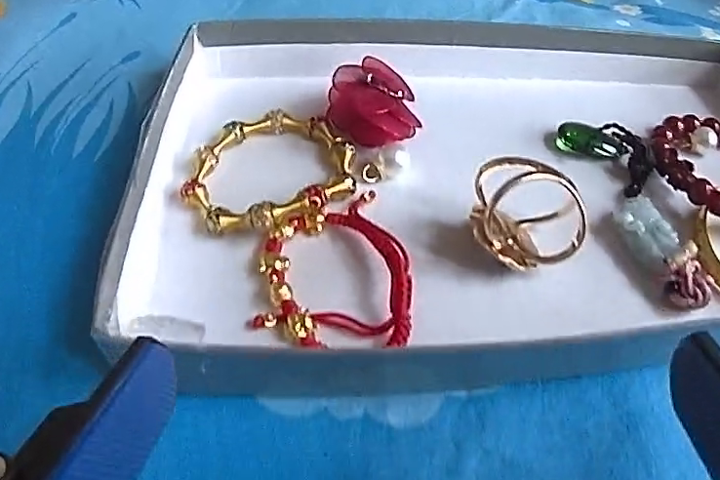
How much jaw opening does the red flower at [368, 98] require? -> Around 1.5 inches
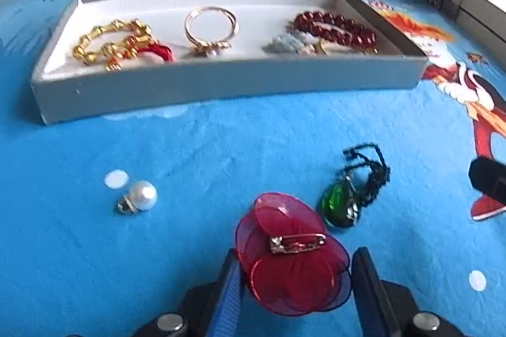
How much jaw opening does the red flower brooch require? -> Around 1.8 inches
